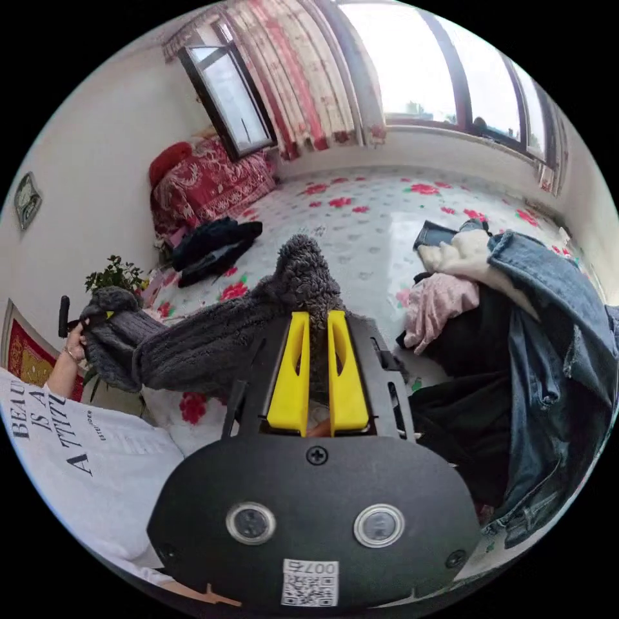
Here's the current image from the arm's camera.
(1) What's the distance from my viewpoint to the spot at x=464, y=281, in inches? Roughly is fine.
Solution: It's roughly 13 inches from the lens.
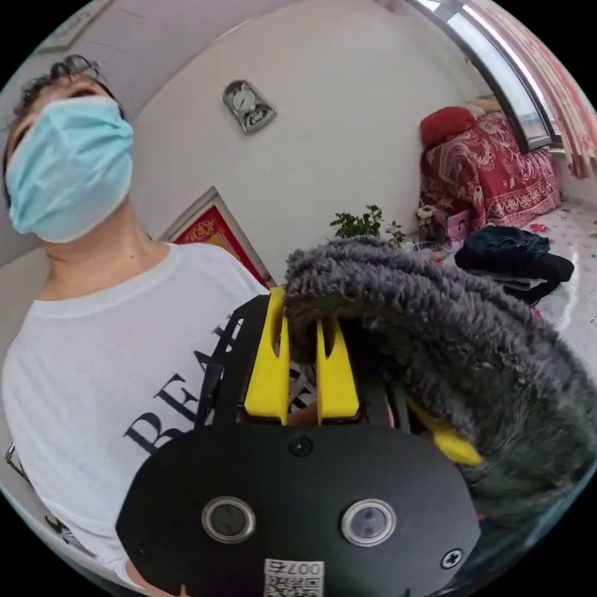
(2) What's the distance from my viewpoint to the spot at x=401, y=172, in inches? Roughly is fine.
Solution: It's roughly 47 inches from the lens.
